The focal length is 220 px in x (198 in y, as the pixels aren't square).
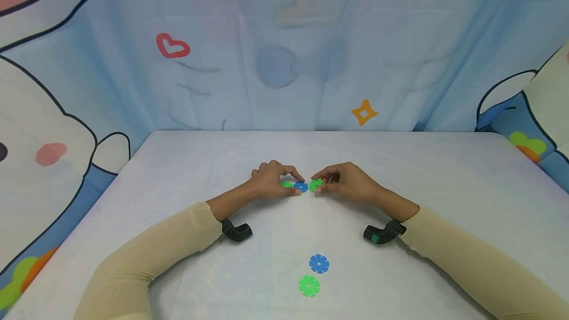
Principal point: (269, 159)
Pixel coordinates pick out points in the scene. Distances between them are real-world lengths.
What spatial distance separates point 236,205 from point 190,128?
39.0 centimetres

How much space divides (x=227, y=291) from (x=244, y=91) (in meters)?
0.480

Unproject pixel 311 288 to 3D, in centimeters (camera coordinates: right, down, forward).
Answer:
(6.7, 22.6, 34.5)

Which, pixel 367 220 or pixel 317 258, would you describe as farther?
pixel 367 220

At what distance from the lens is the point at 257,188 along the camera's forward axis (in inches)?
16.30

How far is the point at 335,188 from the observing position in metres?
0.434

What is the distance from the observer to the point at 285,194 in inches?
17.64

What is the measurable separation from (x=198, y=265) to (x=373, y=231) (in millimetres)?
313

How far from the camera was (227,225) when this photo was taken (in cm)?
39.0

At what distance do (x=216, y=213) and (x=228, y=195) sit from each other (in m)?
0.041

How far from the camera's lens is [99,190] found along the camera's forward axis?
0.503 meters

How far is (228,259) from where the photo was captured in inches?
15.27

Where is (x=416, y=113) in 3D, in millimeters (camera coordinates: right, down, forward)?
(396, -138, 587)

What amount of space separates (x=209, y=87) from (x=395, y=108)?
0.486 metres

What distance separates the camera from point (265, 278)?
361 millimetres

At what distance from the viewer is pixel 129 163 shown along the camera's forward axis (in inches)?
22.70

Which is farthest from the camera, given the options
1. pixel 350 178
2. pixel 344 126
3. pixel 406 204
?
pixel 344 126

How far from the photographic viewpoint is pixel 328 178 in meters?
0.485

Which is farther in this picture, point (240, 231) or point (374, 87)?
point (374, 87)

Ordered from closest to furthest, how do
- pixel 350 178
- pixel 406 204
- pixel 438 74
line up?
1. pixel 406 204
2. pixel 350 178
3. pixel 438 74

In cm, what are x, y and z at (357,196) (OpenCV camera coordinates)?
(16.2, 7.4, 40.2)

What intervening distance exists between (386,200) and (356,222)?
86 mm

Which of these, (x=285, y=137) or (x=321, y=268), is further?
(x=285, y=137)
